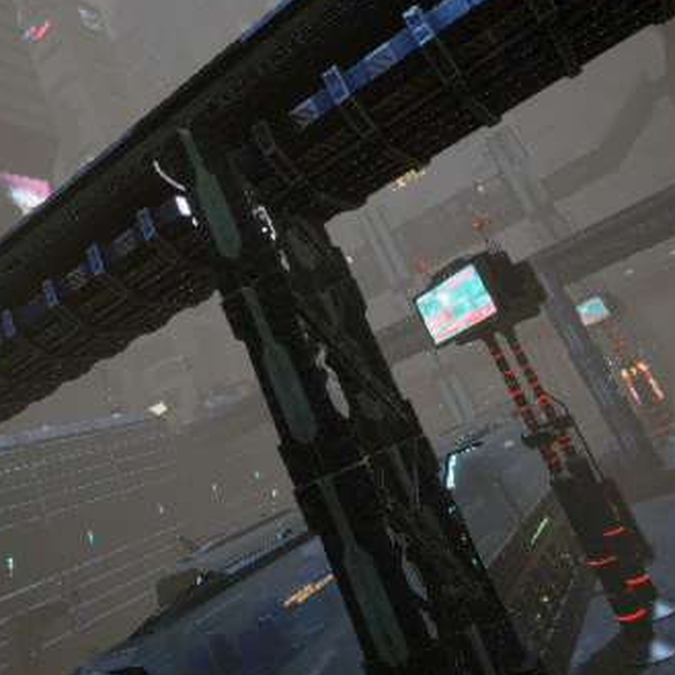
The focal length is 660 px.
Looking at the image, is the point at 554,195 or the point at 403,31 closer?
the point at 403,31

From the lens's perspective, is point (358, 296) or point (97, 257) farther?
point (358, 296)

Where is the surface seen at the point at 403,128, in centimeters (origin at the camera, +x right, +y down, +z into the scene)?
(91, -311, 961)

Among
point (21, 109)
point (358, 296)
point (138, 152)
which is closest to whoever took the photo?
point (138, 152)

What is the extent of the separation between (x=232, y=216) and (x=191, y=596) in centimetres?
631

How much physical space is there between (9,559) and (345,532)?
29889 millimetres

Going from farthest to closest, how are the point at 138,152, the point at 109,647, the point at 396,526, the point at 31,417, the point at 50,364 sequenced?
1. the point at 31,417
2. the point at 109,647
3. the point at 50,364
4. the point at 138,152
5. the point at 396,526

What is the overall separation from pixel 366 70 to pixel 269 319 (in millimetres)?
3815

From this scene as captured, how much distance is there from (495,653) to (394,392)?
4.13 m

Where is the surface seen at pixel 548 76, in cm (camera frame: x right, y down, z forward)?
(307, -392, 997)

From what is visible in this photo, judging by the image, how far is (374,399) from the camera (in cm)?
1128

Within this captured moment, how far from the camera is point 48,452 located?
37508 millimetres

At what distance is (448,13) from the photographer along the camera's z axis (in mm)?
8525

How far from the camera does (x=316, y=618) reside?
13.1 m

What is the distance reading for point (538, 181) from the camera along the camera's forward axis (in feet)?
196

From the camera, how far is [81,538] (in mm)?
36958

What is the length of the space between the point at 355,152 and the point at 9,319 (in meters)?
7.59

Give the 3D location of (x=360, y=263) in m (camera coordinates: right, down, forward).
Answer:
(1.91, -7.93, 68.23)

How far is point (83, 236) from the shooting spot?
11.3 m

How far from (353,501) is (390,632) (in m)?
1.67

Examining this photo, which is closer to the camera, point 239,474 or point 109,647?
point 109,647

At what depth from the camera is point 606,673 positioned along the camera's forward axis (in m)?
16.1

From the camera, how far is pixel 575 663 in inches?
674
